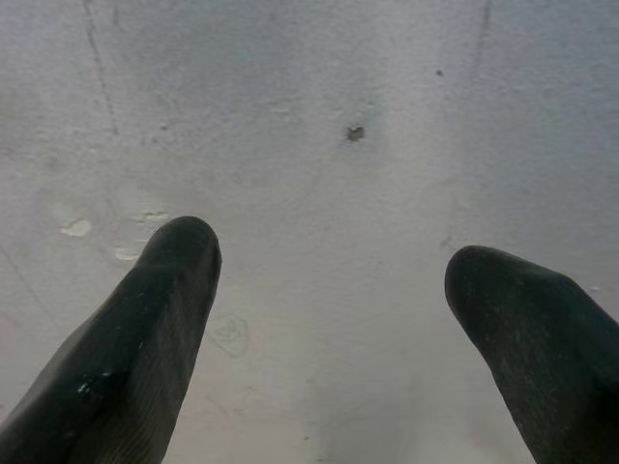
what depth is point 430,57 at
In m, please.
0.16 m.
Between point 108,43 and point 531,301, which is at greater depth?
Point 108,43.
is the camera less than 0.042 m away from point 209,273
No.
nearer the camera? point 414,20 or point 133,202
Point 414,20.
